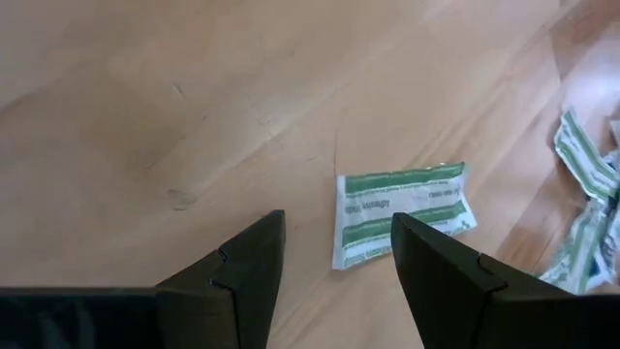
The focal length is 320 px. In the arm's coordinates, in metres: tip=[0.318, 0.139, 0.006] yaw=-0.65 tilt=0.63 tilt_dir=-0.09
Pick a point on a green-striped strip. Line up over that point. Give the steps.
Green-striped strip: pixel (358, 183)
Spot straight below the gripper: (331, 229)
Offset right in the image ≈ 0.012 m
Offset up in the image ≈ 0.015 m
Image right, in the arm's axes = (cos(yaw), sin(yaw)) = (cos(-0.65), sin(-0.65)) = (0.796, -0.605)
Image up, in the arm's axes = (-sin(yaw), cos(yaw)) = (0.605, 0.796)
Move = offset right × image right + offset up × image up = 0.012 × (0.796, -0.605) + 0.015 × (0.605, 0.796) = (0.019, 0.005) m
Target = tip + move = (0.318, 0.139) + (0.019, 0.005) = (0.337, 0.144) m
Distance to move = √(0.019² + 0.005²) = 0.01965 m
Lined up to begin with (within 0.02 m)? 0.01965 < 0.02, so yes
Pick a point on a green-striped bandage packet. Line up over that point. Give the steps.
Green-striped bandage packet: pixel (420, 193)
Spot straight below the gripper: (331, 229)
Offset right in the image ≈ 0.046 m
Offset up in the image ≈ 0.010 m
Image right, in the arm's axes = (cos(yaw), sin(yaw)) = (cos(-0.65), sin(-0.65)) = (0.796, -0.605)
Image up, in the arm's axes = (-sin(yaw), cos(yaw)) = (0.605, 0.796)
Move = offset right × image right + offset up × image up = 0.046 × (0.796, -0.605) + 0.010 × (0.605, 0.796) = (0.043, -0.020) m
Target = tip + move = (0.318, 0.139) + (0.043, -0.020) = (0.361, 0.119) m
Distance to move = √(0.043² + (-0.020)²) = 0.047 m
Lined up to begin with (within 0.02 m)? 0.047 ≥ 0.02, so no
